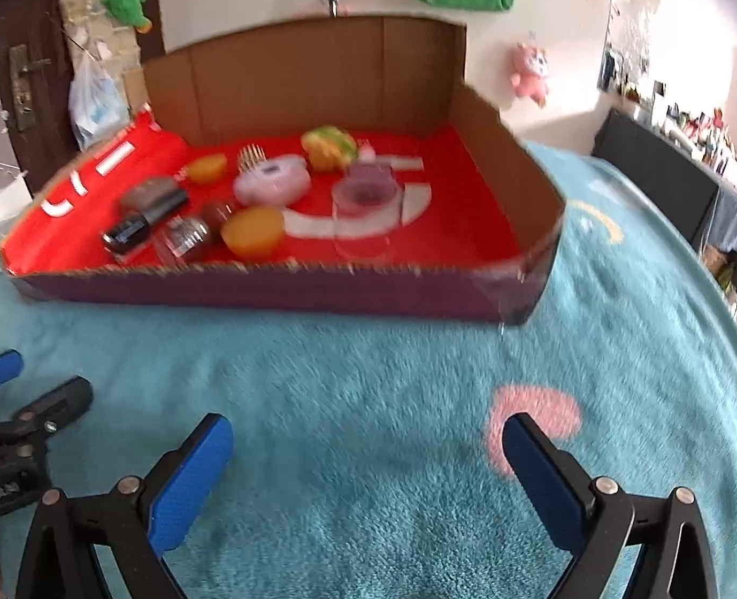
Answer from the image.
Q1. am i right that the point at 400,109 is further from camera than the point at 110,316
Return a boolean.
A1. true

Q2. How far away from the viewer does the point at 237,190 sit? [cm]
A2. 20.0 centimetres

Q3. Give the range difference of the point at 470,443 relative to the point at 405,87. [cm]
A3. -16.6 centimetres

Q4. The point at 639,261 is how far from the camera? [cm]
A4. 19.8 centimetres

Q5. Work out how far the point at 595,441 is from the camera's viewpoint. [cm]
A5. 10.7 centimetres

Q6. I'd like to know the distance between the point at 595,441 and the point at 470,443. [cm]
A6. 6.0 centimetres

